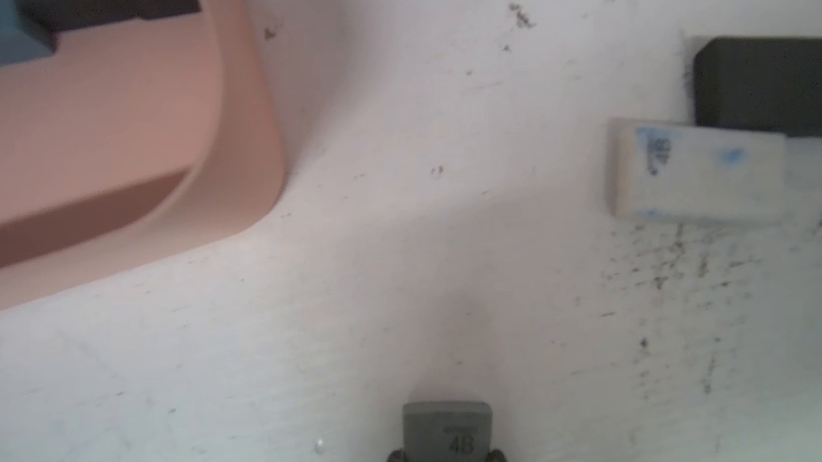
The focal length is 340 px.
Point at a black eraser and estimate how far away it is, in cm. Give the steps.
Position in the image: (792, 87)
Opposite edges: (782, 132), (783, 38)
Size in the image = √((783 - 782)² + (132 - 38)²) = 94 px
Real size ≈ 2.6 cm
Depth = focal length · real size / size in the image = 340 · 2.6 / 94 = 9.4 cm
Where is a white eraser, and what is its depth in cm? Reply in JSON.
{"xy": [691, 173], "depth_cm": 9.5}
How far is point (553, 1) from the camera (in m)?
0.10
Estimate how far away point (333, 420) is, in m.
0.10
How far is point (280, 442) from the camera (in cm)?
10.0
